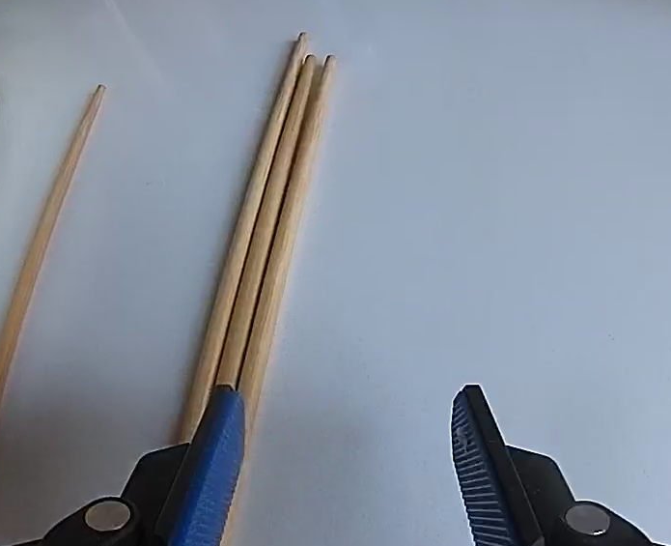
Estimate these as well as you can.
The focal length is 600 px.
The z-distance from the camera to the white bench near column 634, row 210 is 17.6 cm.
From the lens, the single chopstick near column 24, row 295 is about 21.9 cm away.
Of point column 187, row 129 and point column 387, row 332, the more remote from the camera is point column 187, row 129.
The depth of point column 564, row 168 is 18.9 cm.
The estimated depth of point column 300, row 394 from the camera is 17.4 cm.
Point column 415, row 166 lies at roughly 20.3 cm from the camera.
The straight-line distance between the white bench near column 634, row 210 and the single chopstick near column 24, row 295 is 23.0 cm.
